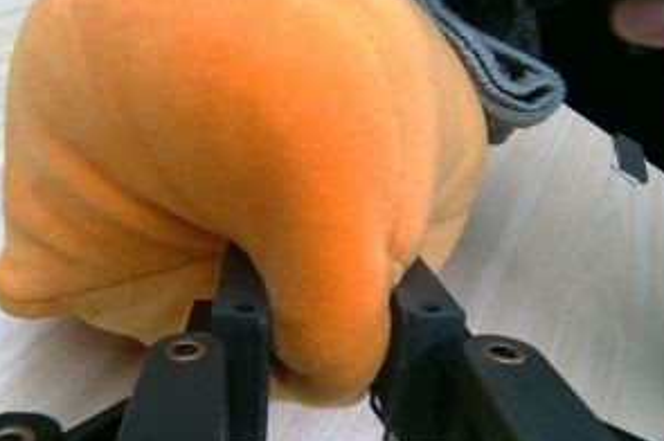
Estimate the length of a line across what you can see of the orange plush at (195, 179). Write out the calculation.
Actual size ≈ 9.9 cm
Opposite edges: (5, 163), (469, 203)
Size in the image = √((469 − 5)² + (203 − 163)²) = 466 px
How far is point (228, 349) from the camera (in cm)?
7.7
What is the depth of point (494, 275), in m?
0.226
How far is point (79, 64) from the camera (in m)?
0.077
